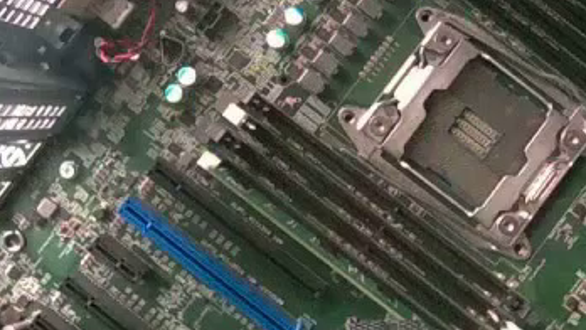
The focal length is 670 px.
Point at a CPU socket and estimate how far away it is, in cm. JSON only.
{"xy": [479, 132], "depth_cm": 29.2}
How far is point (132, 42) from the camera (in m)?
0.295
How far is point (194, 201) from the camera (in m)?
0.292
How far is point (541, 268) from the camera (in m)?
0.290
